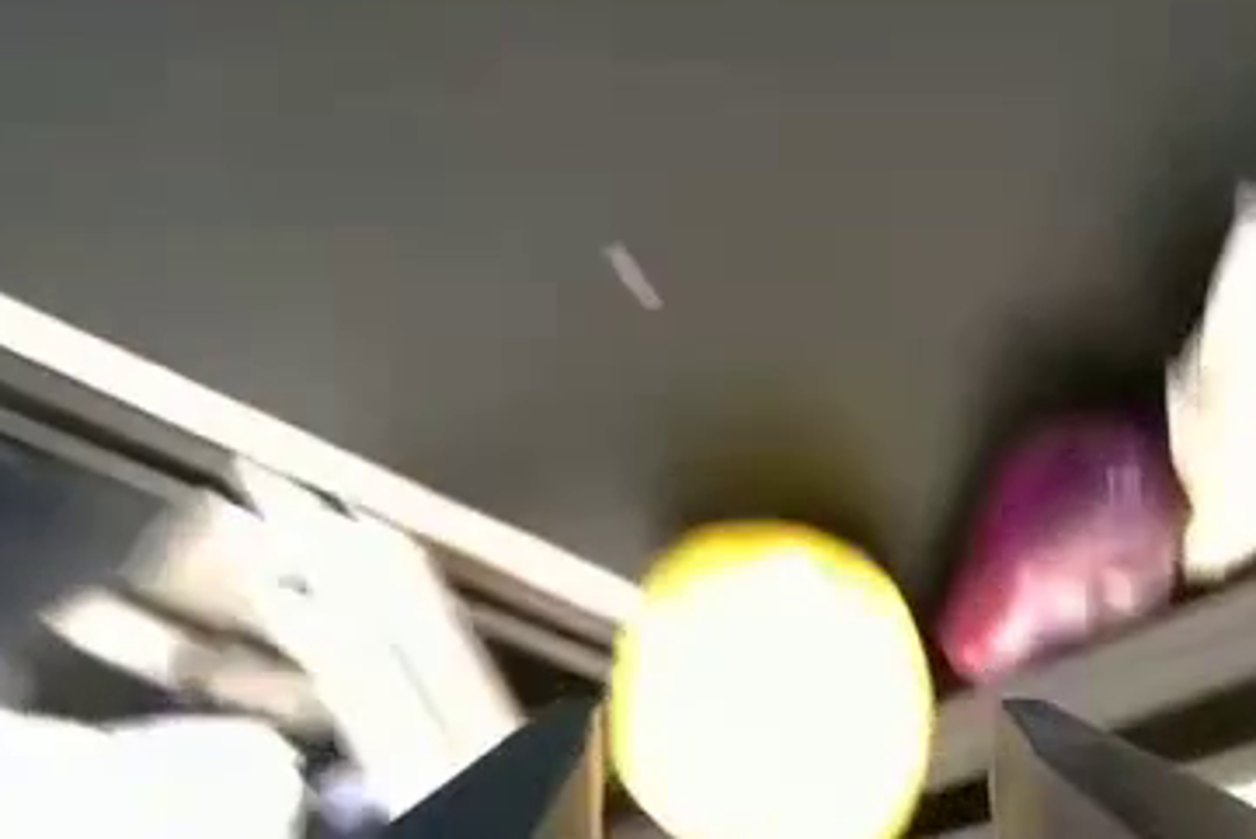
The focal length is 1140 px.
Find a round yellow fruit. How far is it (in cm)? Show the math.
Position in the image: (774, 684)
Edges: (622, 633), (924, 767)
Span in pixels = √((924 - 622)² + (767 - 633)²) = 330 px
Actual span ≈ 5.7 cm
Depth = focal length × actual span / span in pixels = 1140 × 5.7 / 330 = 19.7 cm
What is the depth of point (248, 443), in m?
0.176
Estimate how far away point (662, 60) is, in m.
0.124
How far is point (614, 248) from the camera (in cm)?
14.8
